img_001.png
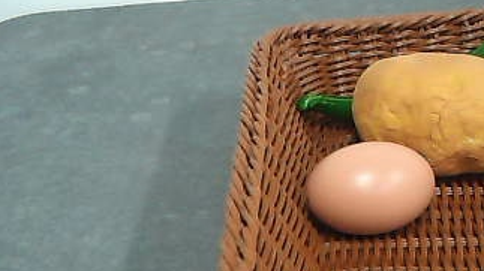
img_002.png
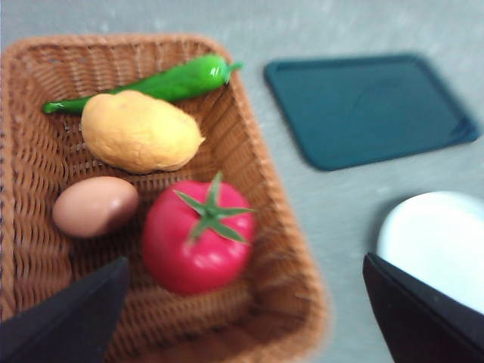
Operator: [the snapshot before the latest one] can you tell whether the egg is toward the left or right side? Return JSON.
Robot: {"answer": "right"}
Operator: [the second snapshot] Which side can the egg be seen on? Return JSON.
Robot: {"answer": "left"}
